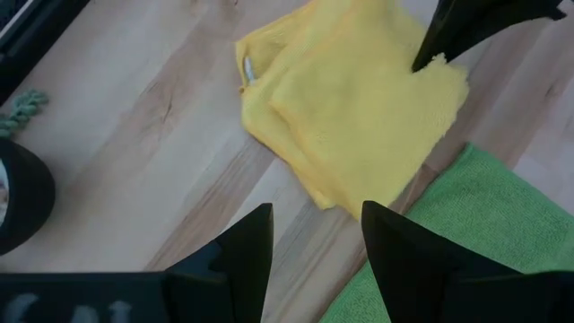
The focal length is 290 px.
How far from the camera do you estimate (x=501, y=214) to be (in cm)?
24.5

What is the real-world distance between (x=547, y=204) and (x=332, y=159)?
0.193 meters

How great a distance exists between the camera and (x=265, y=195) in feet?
0.814

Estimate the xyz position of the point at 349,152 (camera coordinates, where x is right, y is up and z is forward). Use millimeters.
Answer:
(47, 9, 229)

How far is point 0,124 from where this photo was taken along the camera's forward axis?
9.55 inches

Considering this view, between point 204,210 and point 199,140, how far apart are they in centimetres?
6.1

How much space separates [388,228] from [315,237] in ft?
0.553

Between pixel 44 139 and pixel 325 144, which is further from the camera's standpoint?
pixel 44 139

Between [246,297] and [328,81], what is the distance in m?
0.197

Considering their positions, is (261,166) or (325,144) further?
(261,166)

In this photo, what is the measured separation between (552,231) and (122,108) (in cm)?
38.6

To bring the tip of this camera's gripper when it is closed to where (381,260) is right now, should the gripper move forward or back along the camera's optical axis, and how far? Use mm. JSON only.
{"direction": "back", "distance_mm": 22}

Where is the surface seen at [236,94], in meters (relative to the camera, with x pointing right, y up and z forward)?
(-0.047, 0.062, 0.257)

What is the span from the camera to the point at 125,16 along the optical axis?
0.868 ft

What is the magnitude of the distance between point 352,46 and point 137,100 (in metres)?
0.191

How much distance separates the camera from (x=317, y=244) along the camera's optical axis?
0.801 feet

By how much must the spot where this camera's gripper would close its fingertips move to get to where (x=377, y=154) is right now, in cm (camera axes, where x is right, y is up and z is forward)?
(5.8, 2.7, 11.6)

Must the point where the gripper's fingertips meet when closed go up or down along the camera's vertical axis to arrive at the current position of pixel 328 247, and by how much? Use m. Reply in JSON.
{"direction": "down", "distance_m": 0.050}

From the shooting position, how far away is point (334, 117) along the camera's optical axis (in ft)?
0.760

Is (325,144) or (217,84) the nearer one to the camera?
(325,144)

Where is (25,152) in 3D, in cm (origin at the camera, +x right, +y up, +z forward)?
(-20.7, 1.0, 22.5)

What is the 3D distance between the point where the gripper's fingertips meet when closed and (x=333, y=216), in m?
0.142

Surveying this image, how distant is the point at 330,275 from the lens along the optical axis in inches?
9.51

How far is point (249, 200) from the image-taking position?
0.812 ft

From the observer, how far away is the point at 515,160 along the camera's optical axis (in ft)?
0.829
